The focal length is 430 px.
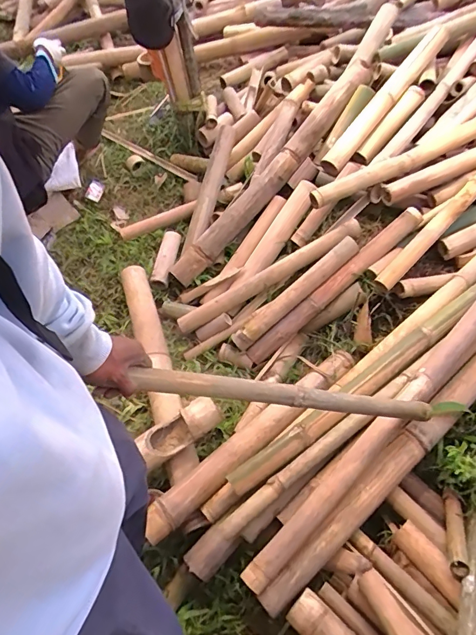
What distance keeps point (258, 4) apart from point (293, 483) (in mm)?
2145

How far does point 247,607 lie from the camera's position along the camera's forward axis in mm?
1000

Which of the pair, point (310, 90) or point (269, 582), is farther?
point (310, 90)

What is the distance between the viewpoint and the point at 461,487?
102.1cm

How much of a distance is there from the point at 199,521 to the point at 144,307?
0.67 m

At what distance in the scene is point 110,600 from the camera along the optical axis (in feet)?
1.53

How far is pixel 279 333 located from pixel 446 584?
0.73 metres

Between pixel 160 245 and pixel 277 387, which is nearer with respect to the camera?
pixel 277 387

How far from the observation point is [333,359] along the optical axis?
1271mm

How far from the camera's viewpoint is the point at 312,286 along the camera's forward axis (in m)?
1.30

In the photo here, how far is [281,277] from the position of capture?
4.534 feet

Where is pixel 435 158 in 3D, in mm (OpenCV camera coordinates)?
(595, -479, 1303)

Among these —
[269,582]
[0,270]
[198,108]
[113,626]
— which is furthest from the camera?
[198,108]

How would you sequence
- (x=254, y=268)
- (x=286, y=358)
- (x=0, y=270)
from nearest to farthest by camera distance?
(x=0, y=270)
(x=286, y=358)
(x=254, y=268)

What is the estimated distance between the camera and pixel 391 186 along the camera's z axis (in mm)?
1270

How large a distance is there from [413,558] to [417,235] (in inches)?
32.37

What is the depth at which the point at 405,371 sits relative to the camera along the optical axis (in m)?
1.05

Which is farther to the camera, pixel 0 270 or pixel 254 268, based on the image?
pixel 254 268

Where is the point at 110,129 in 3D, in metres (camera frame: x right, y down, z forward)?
(-0.598, -0.883, 2.035)

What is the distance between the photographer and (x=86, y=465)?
290 mm

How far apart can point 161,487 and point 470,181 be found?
48.04 inches

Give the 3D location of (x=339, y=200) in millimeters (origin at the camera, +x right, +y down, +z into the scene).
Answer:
(310, -356, 1317)

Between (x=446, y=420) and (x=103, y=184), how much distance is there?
5.057 ft
